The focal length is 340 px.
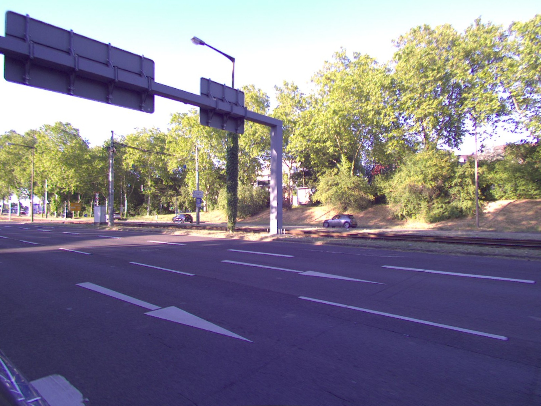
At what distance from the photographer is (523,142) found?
3588cm

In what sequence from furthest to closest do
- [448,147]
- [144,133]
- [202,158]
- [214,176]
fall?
[144,133] → [214,176] → [202,158] → [448,147]

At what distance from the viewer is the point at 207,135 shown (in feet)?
167

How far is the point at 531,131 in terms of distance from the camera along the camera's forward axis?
31.8 m

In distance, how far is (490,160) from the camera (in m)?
38.1

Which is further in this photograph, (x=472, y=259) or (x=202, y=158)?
(x=202, y=158)

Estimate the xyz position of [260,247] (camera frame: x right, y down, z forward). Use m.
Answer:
(-0.33, 1.53, 11.93)

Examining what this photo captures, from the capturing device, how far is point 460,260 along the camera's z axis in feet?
27.8

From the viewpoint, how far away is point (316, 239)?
14.1 m

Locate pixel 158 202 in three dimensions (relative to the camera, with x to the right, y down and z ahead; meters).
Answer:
(-26.42, -0.19, 80.27)

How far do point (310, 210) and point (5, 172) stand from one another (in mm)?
76465

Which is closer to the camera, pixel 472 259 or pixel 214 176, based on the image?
pixel 472 259

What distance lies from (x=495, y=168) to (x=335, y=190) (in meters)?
17.2

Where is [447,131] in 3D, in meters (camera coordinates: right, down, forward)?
(21.35, -8.39, 40.34)

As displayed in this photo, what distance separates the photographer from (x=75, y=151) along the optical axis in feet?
255

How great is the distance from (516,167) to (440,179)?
8408 millimetres

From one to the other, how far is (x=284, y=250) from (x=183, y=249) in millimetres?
3444

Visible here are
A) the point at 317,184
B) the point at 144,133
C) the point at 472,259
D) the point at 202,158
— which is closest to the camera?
the point at 472,259

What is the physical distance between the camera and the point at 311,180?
54.0 m

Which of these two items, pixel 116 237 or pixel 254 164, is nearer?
pixel 116 237

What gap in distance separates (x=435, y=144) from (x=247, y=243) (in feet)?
93.1

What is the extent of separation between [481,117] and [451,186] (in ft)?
24.2

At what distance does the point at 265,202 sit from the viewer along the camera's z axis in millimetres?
60761
